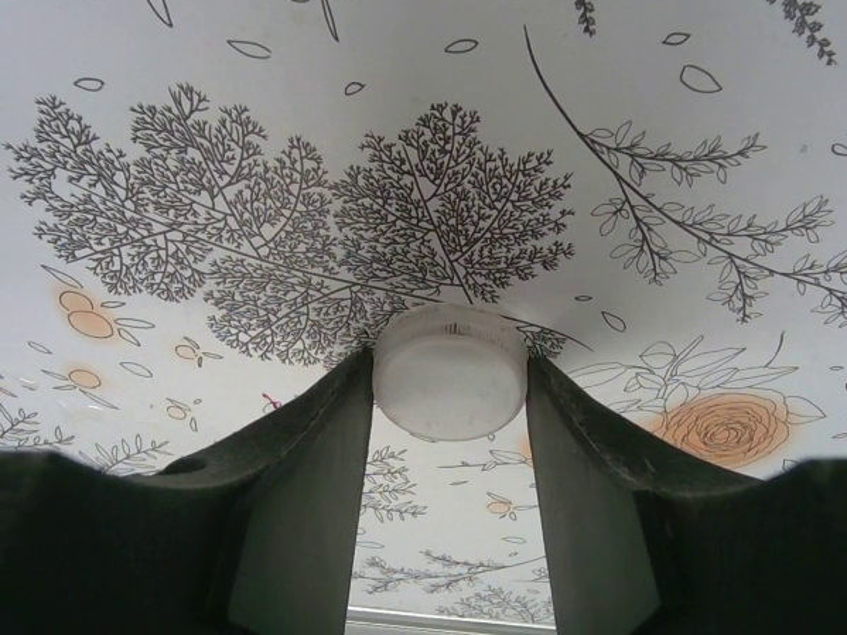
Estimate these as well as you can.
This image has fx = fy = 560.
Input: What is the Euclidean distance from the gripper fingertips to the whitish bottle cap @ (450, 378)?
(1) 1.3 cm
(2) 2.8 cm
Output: 1
